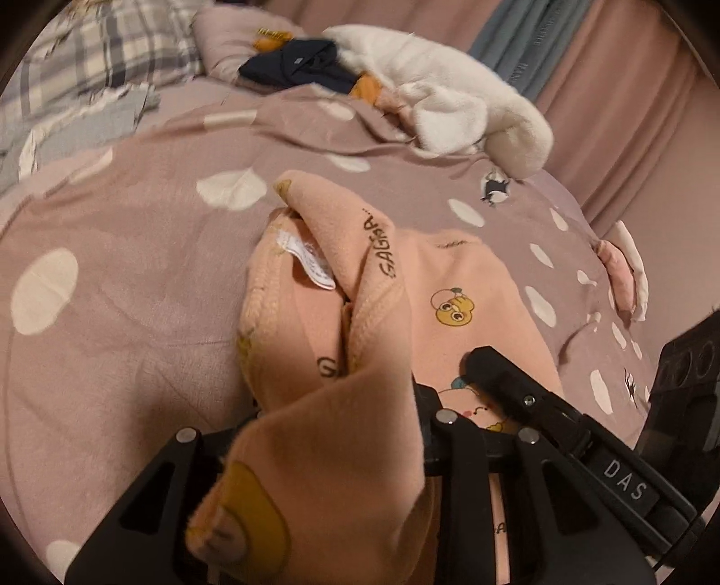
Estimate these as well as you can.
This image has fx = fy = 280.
(1) Find the dotted bedspread and give the pixel. Not visible? Then just say "none".
Solution: (x=135, y=252)
